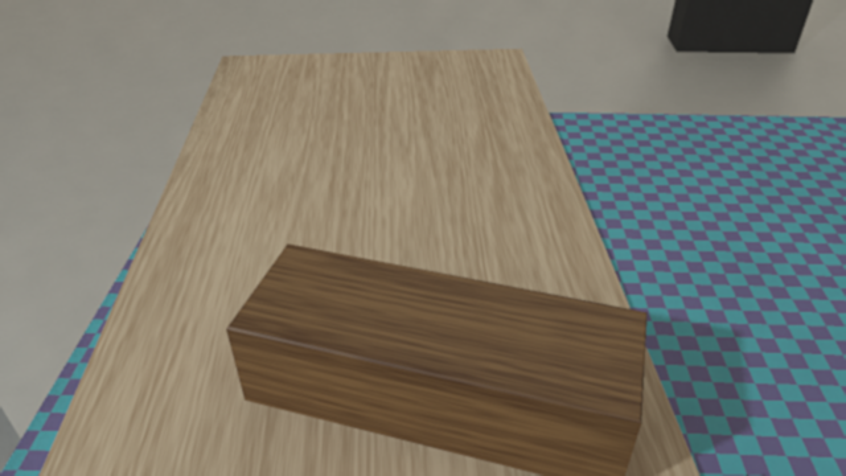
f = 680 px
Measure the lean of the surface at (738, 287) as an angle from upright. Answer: 90°.
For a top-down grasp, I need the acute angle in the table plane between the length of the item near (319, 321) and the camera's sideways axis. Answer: 16°.
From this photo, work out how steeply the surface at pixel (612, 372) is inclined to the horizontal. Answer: 0°.
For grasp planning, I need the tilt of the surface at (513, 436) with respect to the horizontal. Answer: 90°.
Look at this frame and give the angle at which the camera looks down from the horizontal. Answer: 38°.
